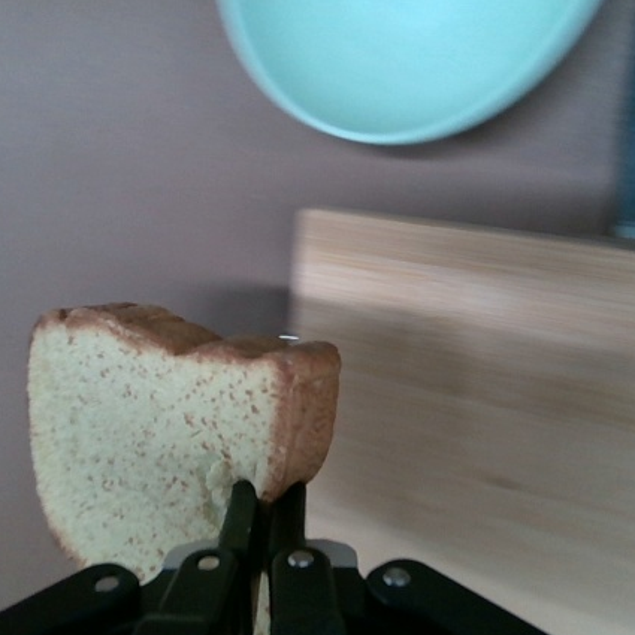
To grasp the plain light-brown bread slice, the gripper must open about 7.3 centimeters.
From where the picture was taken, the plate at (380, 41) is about 23.6 centimeters away.
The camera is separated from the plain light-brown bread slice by 16.8 centimeters.
